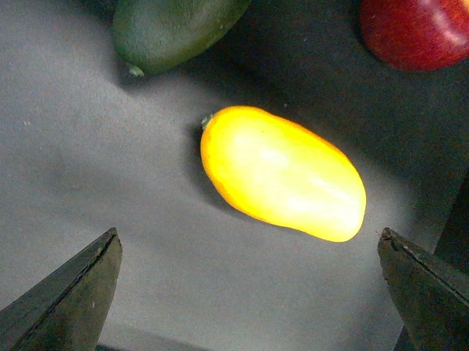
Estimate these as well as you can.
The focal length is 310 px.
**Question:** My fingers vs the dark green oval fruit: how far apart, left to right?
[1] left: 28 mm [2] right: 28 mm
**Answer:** 1

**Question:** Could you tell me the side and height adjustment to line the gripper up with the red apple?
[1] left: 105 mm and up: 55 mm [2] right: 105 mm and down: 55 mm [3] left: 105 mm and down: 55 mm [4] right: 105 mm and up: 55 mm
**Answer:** 4

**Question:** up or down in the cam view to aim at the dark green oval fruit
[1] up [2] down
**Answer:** 1

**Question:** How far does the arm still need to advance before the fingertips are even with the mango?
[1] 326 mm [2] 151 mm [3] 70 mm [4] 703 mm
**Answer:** 3

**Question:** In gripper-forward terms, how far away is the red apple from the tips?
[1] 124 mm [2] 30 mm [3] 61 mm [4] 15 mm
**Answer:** 1

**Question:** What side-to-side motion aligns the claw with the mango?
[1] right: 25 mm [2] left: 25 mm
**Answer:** 1

